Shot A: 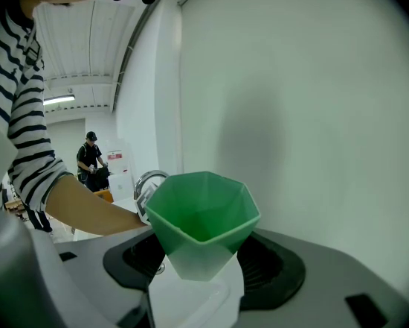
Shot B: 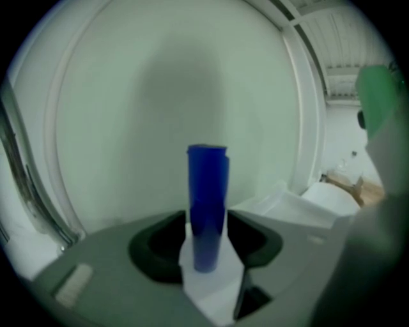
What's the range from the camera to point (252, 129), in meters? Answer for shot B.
Approximately 0.367 metres.
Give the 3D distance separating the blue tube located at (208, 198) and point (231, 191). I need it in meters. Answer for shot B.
My estimate is 0.354 metres.
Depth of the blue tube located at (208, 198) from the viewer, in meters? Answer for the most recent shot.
Roughly 0.069 metres from the viewpoint.
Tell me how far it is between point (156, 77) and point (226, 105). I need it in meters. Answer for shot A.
The distance is about 0.458 metres.
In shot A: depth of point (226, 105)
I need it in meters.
That's 0.435 metres.
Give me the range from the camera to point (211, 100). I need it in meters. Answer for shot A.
0.483 metres or so.
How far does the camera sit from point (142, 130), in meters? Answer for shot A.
I'd say 0.759 metres.
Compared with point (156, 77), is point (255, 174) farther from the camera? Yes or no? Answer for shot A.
no
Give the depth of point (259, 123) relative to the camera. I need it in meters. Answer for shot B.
Roughly 0.380 metres from the viewpoint.
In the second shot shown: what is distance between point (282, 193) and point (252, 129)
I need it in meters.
My estimate is 0.279 metres.
